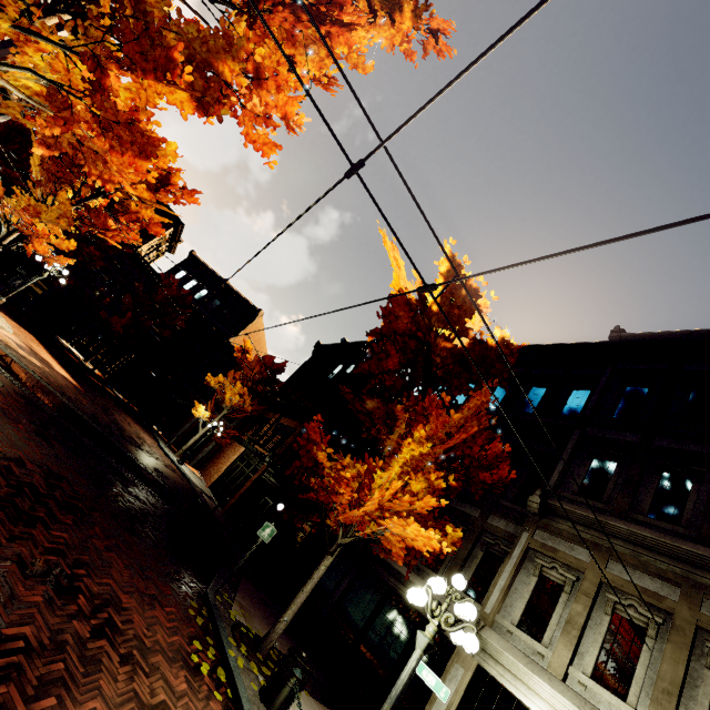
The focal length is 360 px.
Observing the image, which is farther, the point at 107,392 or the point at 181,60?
the point at 107,392

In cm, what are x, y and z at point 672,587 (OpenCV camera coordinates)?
(649, 475, 725)

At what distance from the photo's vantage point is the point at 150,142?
6875 millimetres

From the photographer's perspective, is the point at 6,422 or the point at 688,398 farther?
the point at 688,398

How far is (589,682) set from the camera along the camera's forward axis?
6938mm

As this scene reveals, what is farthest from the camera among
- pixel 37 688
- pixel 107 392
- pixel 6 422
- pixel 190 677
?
pixel 107 392

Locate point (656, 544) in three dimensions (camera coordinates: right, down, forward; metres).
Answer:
(6.59, 4.14, 7.76)

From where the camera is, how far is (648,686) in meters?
6.53

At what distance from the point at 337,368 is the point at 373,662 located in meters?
20.2

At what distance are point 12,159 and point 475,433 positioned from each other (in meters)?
36.9

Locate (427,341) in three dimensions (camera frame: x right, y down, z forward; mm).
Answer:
(2007, -383, 9805)

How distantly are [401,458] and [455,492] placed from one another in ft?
9.55

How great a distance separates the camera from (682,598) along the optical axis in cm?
700

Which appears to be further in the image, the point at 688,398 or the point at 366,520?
the point at 688,398

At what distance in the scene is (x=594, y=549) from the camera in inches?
336

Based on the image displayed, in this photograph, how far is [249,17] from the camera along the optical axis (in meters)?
6.31

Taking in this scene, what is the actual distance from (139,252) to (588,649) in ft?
139

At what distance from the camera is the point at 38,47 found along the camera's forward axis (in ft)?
19.5

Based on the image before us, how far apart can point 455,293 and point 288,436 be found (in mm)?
17722

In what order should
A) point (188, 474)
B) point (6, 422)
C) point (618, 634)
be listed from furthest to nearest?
point (188, 474), point (6, 422), point (618, 634)

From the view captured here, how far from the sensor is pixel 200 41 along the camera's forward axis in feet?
20.2

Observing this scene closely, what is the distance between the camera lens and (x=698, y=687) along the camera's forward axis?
6188mm

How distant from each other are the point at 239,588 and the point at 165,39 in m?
13.3
